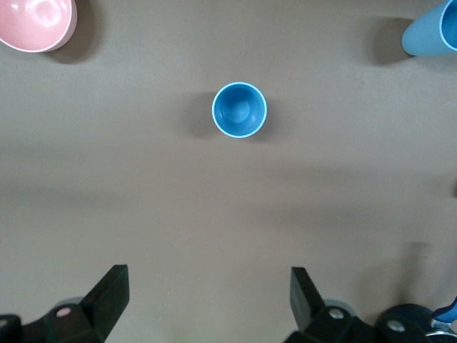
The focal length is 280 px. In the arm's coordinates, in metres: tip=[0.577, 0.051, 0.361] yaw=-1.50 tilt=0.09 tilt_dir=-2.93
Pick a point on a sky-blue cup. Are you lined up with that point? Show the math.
Sky-blue cup: pixel (238, 103)
Spot straight below the gripper: (219, 164)
Gap right in the picture ≈ 0.036 m
Gap up in the picture ≈ 0.110 m
Picture right, in the arm's axes = (cos(yaw), sin(yaw)) = (cos(-1.50), sin(-1.50)) = (0.071, -0.997)
Picture up, in the arm's axes = (-sin(yaw), cos(yaw)) = (0.997, 0.071)
Move = gap right × picture right + gap up × picture up = 0.036 × (0.071, -0.997) + 0.110 × (0.997, 0.071) = (0.112, -0.028) m
Goal = tip + move = (0.577, 0.051) + (0.112, -0.028) = (0.689, 0.023) m
Length of the move = √(0.112² + (-0.028)²) = 0.115 m
Lined up (within 0.02 m)? 0.115 ≥ 0.02, so no
